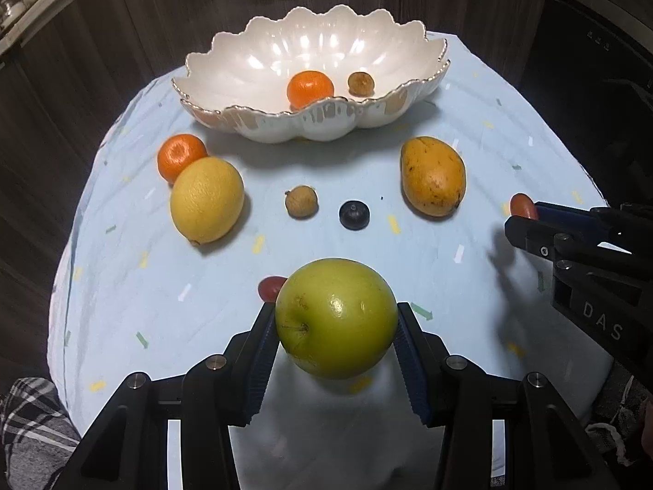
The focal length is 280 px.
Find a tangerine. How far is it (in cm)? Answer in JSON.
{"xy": [309, 85], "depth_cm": 23.6}
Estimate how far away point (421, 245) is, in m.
0.19
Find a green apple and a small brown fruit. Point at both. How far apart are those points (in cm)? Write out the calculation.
Green apple: pixel (335, 309), depth ≈ 9.0 cm
Small brown fruit: pixel (301, 201), depth ≈ 19.3 cm
Offset in the image plane ≈ 5.4 cm
Depth offset = 19.3 - 9.0 = 10.3 cm
Total distance = √(offset in the image plane² + depth offset²) = √(5.4² + 10.3²) = 11.6 cm
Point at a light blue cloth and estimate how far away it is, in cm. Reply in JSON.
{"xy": [138, 299], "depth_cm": 17.3}
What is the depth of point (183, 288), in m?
0.18
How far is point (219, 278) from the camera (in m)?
0.18
